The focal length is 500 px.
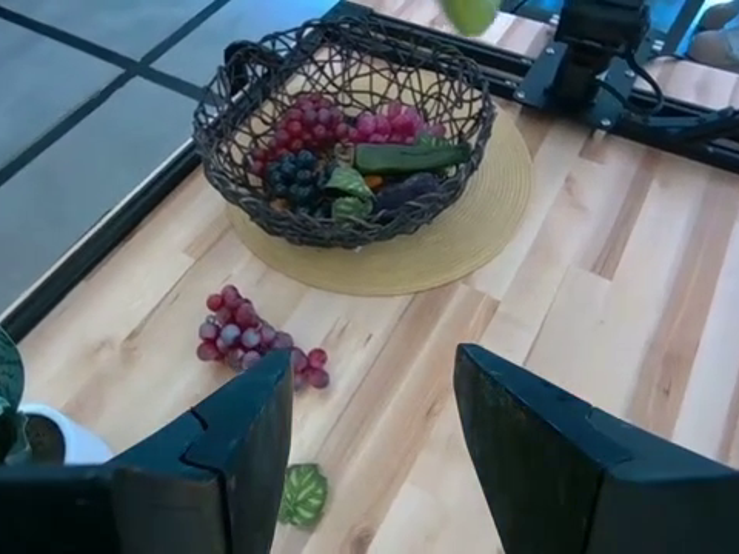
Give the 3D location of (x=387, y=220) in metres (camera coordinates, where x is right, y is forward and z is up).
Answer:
(0.015, 0.467, 0.052)

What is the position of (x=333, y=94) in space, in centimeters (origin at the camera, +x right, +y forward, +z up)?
(-4.9, 66.0, 24.2)

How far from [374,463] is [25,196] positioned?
1.819m

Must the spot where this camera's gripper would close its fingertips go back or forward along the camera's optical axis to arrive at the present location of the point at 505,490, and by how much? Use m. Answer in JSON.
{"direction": "back", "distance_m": 0.025}

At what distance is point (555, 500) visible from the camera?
70 mm

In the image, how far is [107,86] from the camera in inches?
78.95

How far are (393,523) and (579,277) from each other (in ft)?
1.014

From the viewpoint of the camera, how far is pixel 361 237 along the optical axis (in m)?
0.493

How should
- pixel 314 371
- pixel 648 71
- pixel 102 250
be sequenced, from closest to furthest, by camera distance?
pixel 314 371, pixel 102 250, pixel 648 71

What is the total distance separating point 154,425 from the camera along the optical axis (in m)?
0.442

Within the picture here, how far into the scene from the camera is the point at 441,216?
0.577m

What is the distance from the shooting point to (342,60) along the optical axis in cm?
68.4

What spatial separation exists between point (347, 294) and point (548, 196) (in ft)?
0.868

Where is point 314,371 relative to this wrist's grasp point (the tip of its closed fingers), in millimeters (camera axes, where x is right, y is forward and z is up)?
(-51, 336, -65)

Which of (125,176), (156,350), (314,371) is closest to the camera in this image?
(314,371)

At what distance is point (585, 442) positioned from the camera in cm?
6.6

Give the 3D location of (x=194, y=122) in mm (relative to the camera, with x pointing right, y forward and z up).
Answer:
(-184, 511, 163)

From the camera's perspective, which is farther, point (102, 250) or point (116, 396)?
point (102, 250)

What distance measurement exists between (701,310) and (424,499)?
0.333m

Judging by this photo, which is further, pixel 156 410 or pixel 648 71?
pixel 648 71

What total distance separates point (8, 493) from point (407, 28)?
0.817 m

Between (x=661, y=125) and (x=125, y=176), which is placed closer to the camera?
(x=661, y=125)

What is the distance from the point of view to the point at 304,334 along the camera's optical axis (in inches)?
19.49

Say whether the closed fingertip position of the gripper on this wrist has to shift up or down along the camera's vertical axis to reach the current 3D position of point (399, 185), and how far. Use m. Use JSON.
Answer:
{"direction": "up", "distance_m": 0.115}

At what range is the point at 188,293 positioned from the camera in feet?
1.701

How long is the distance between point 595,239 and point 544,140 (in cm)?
15.5

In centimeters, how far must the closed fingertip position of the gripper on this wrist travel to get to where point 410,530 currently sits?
34.8
